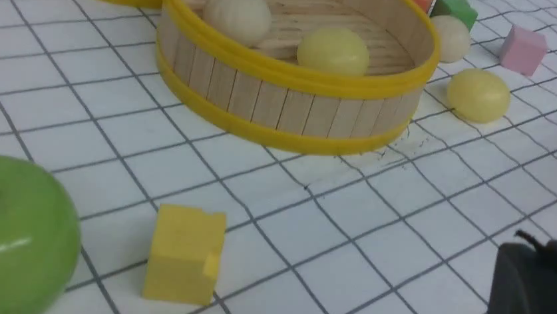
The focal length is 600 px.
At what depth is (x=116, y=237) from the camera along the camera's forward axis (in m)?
0.321

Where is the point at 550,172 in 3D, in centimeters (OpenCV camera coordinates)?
(21.8, 1.2, 47.7)

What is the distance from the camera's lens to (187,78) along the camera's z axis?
0.416 m

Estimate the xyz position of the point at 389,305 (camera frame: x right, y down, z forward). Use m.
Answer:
(0.061, 0.080, 0.329)

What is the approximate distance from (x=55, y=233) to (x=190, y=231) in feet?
0.218

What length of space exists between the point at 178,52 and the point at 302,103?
9.5cm

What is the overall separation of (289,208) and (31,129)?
0.532 feet

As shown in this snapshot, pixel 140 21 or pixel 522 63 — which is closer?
pixel 140 21

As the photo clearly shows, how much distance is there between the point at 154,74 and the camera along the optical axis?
17.55 inches

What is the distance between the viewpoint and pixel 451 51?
0.572m

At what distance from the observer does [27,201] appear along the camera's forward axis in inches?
9.45

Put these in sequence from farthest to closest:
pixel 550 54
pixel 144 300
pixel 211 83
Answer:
pixel 550 54 → pixel 211 83 → pixel 144 300

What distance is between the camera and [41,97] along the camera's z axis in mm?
393

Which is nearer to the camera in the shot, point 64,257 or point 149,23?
point 64,257

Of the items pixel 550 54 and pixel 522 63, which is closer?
pixel 522 63

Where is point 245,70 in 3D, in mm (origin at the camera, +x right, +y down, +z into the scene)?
(-21, -56, 385)

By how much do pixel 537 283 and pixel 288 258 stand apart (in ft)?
0.805

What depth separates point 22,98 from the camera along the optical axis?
1.273ft

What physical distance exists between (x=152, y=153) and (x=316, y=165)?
0.357 ft

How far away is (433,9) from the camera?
0.637m

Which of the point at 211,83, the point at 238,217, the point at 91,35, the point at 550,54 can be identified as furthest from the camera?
the point at 550,54

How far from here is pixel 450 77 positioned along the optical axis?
566 mm

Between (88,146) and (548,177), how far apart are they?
1.129ft
